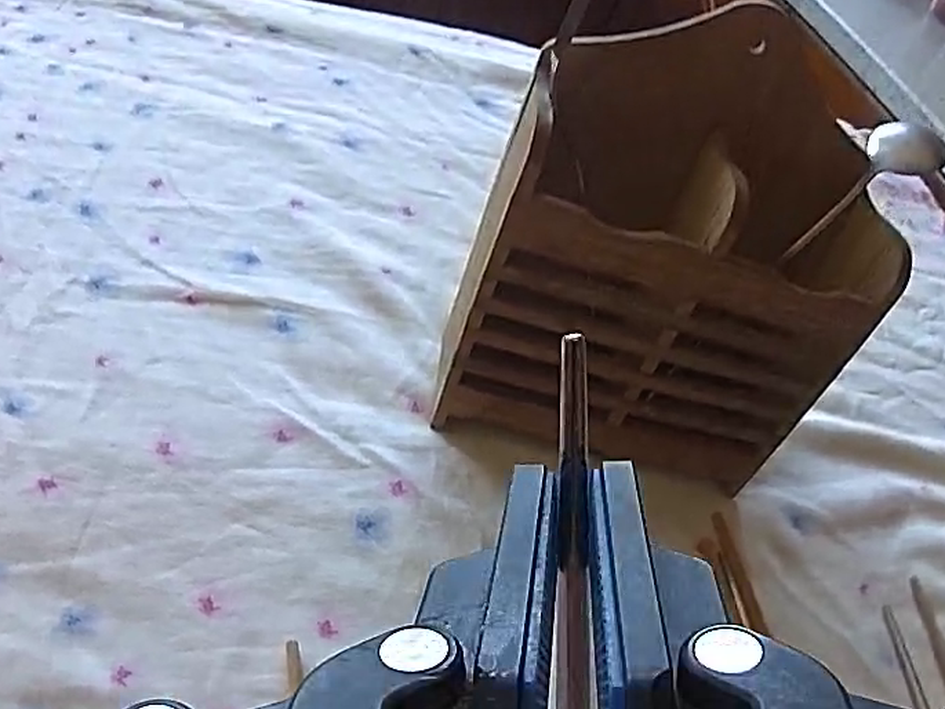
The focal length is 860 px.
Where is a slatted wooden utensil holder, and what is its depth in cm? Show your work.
Location: (660, 178)
Edge pixels: (642, 462), (741, 1)
Size in the image = √((741 − 642)² + (462 − 1)²) = 472 px
True size ≈ 18.8 cm
Depth = focal length × true size ÷ size in the image = 860 × 18.8 ÷ 472 = 34.3 cm
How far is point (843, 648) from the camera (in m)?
0.32
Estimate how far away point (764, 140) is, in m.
0.32
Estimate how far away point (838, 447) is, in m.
0.41
